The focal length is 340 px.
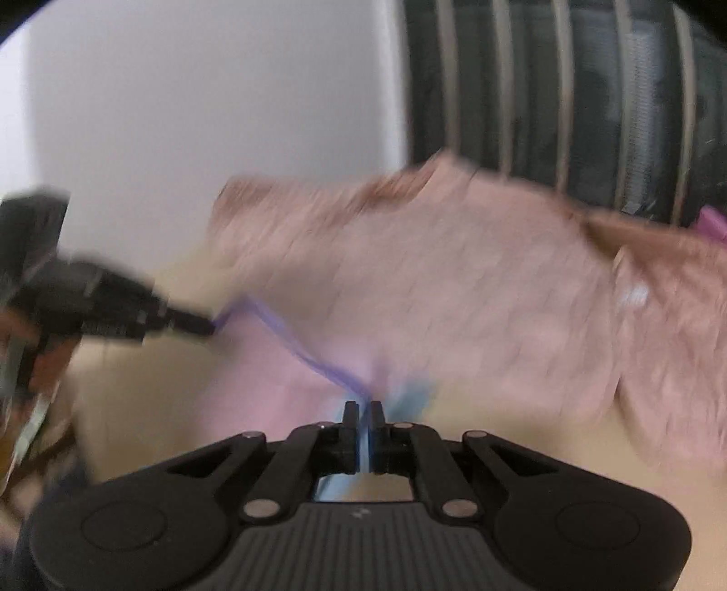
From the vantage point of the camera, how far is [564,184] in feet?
1.90

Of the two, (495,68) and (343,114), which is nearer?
(495,68)

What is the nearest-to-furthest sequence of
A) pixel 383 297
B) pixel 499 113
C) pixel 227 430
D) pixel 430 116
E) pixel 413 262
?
pixel 227 430 → pixel 383 297 → pixel 413 262 → pixel 499 113 → pixel 430 116

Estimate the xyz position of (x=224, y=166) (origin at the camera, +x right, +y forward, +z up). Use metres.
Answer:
(-0.289, 0.600, 0.335)

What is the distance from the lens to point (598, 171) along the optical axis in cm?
52.6

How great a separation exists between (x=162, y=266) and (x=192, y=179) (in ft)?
0.59

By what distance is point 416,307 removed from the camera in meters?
0.36

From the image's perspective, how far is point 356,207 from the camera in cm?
62.7

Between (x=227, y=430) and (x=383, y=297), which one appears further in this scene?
(x=383, y=297)

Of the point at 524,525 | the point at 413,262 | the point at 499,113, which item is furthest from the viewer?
the point at 499,113

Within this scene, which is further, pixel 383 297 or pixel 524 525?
pixel 383 297

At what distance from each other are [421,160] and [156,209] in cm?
66.9

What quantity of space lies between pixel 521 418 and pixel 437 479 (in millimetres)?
204

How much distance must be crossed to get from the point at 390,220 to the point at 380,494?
19.74 inches

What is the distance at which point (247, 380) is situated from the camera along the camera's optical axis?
29.0cm

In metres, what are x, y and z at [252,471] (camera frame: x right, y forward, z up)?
(-0.027, 0.073, -0.034)

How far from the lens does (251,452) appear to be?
0.247 ft

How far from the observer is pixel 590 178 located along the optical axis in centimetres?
54.6

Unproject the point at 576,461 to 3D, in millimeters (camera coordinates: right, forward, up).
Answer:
(154, 197, -96)

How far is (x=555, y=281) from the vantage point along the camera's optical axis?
387 millimetres

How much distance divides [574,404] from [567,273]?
0.25m

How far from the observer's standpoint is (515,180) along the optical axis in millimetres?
666

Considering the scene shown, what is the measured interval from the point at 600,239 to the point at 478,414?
43.7cm
